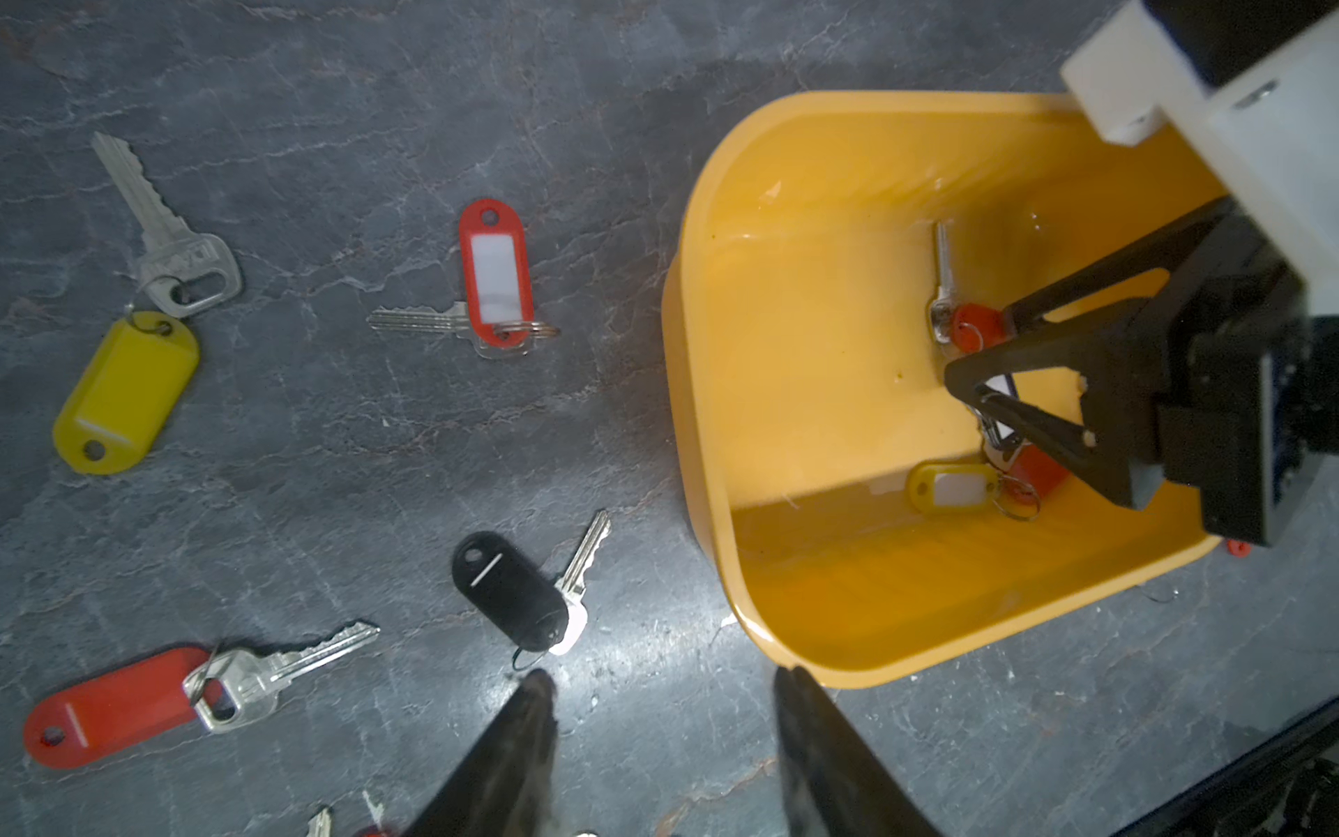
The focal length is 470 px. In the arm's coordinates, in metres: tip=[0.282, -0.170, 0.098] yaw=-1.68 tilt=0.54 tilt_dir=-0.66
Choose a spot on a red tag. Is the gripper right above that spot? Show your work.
Red tag: at (495, 259)
Where the gripper would land: (595, 556)
Gap right in the picture: about -0.036 m
Gap up in the picture: about 0.104 m
Picture right, in the arm's axes = (cos(yaw), sin(yaw)) = (cos(-1.68), sin(-1.68)) = (-0.109, -0.994)
Picture up, in the arm's axes = (-sin(yaw), cos(yaw)) = (0.994, -0.109)
Move = gap right * picture right + gap up * picture up = -0.036 * (-0.109, -0.994) + 0.104 * (0.994, -0.109) = (0.107, 0.024) m
Target = tip + move = (0.282, -0.170) + (0.107, 0.024) = (0.389, -0.146) m
Distance to move = sqrt(0.107^2 + 0.024^2) = 0.110 m
Lined up (within 0.02 m)? 0.110 >= 0.02, so no
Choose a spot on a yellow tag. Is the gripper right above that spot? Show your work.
Yellow tag: at (946, 486)
Where the gripper would land: (595, 556)
Gap right in the picture: about 0.164 m
Gap up in the picture: about 0.019 m
Picture right, in the arm's axes = (cos(yaw), sin(yaw)) = (cos(-1.68), sin(-1.68)) = (-0.109, -0.994)
Picture up, in the arm's axes = (-sin(yaw), cos(yaw)) = (0.994, -0.109)
Move = gap right * picture right + gap up * picture up = 0.164 * (-0.109, -0.994) + 0.019 * (0.994, -0.109) = (0.001, -0.165) m
Target = tip + move = (0.282, -0.170) + (0.001, -0.165) = (0.283, -0.335) m
Distance to move = sqrt(0.001^2 + (-0.165)^2) = 0.165 m
Lined up (within 0.02 m)? 0.165 >= 0.02, so no
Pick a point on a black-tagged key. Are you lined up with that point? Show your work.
Black-tagged key: at (495, 573)
Where the gripper would land: (595, 556)
Gap right in the picture: about -0.037 m
Gap up in the picture: about -0.002 m
Picture right, in the arm's axes = (cos(yaw), sin(yaw)) = (cos(-1.68), sin(-1.68)) = (-0.109, -0.994)
Picture up, in the arm's axes = (-sin(yaw), cos(yaw)) = (0.994, -0.109)
Move = gap right * picture right + gap up * picture up = -0.037 * (-0.109, -0.994) + (-0.002) * (0.994, -0.109) = (0.002, 0.037) m
Target = tip + move = (0.282, -0.170) + (0.002, 0.037) = (0.284, -0.133) m
Distance to move = sqrt(0.002^2 + 0.037^2) = 0.037 m
Lined up (within 0.02 m)? 0.037 >= 0.02, so no
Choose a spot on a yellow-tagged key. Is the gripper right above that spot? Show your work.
Yellow-tagged key: at (118, 405)
Where the gripper would land: (595, 556)
Gap right in the picture: about -0.142 m
Gap up in the picture: about 0.056 m
Picture right, in the arm's axes = (cos(yaw), sin(yaw)) = (cos(-1.68), sin(-1.68)) = (-0.109, -0.994)
Picture up, in the arm's axes = (-sin(yaw), cos(yaw)) = (0.994, -0.109)
Move = gap right * picture right + gap up * picture up = -0.142 * (-0.109, -0.994) + 0.056 * (0.994, -0.109) = (0.071, 0.135) m
Target = tip + move = (0.282, -0.170) + (0.071, 0.135) = (0.353, -0.035) m
Distance to move = sqrt(0.071^2 + 0.135^2) = 0.153 m
Lined up (within 0.02 m)? 0.153 >= 0.02, so no
